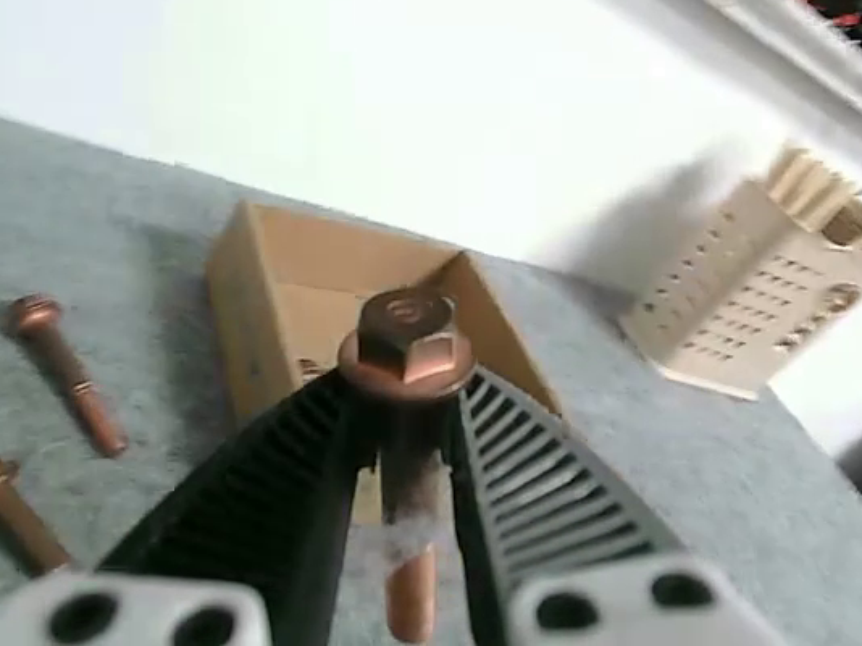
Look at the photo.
Query: Based on this photo, what's the distance between the box at pixel (259, 315) and the pale wooden rack at pixel (756, 286)?
(a) 15.0 inches (b) 10.6 inches
Result: (a) 15.0 inches
Query: The pale wooden rack at pixel (756, 286) — how wide is it in reality?
(a) 8.3 inches (b) 4.8 inches
Result: (b) 4.8 inches
Query: Can you tell me whether the pale wooden rack at pixel (756, 286) or the copper bolt at pixel (405, 343) is closer to the camera?
(a) the pale wooden rack (b) the copper bolt
Result: (b) the copper bolt
Query: How long does the pale wooden rack at pixel (756, 286) measure from end to end?
(a) 17.5 inches (b) 8.2 inches
Result: (b) 8.2 inches
Query: distance from camera to the loose bolts at pixel (7, 506)?
(a) 9.2 inches (b) 1.0 inches (c) 4.4 inches (d) 2.1 inches
Result: (a) 9.2 inches
